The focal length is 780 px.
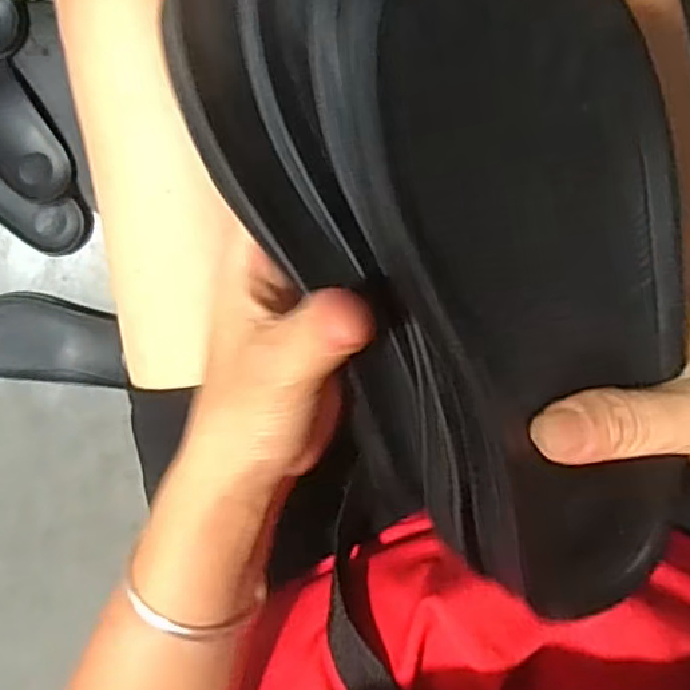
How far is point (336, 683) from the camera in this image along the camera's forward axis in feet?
1.14

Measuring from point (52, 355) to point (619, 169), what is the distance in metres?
0.68

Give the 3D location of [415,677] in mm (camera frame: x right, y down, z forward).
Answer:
(26, 132, 335)

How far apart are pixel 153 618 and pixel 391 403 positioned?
0.13m

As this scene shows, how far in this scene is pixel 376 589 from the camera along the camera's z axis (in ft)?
1.17

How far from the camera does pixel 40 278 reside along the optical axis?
0.80 metres

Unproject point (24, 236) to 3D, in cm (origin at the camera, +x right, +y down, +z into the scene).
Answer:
(-33.8, -11.6, 77.3)

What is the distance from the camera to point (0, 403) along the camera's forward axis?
0.82 m

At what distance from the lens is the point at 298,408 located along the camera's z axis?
26.6cm

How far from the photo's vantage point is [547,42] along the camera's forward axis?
0.21 meters

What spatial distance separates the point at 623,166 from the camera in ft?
0.79

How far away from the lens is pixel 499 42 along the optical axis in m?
0.21

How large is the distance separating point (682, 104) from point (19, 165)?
606 mm

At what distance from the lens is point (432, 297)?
0.718ft

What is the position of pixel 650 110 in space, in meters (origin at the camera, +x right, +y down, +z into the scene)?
(0.088, -0.070, 0.232)
